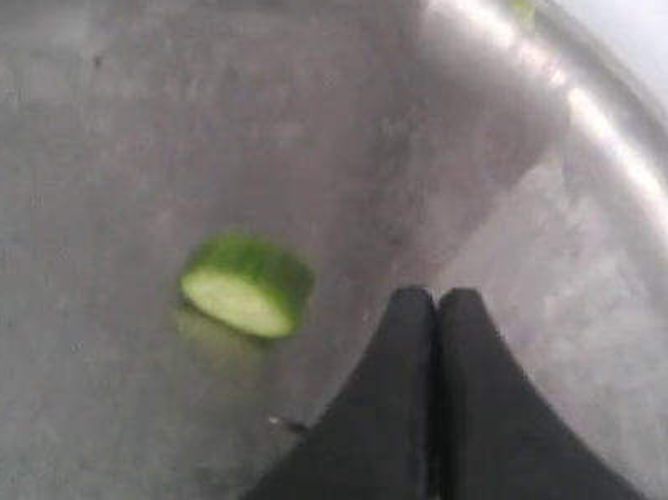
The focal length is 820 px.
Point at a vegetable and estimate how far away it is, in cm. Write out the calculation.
Location: (241, 279)
Endpoints: (191, 256), (303, 308)
Apparent size = √((303 - 191)² + (308 - 256)²) = 123 px
Real size ≈ 2.4 cm
Depth = focal length × real size / apparent size = 820 × 2.4 / 123 = 16.0 cm
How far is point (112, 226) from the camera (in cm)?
17.4
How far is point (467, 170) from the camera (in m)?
0.22
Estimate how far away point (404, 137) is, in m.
0.21
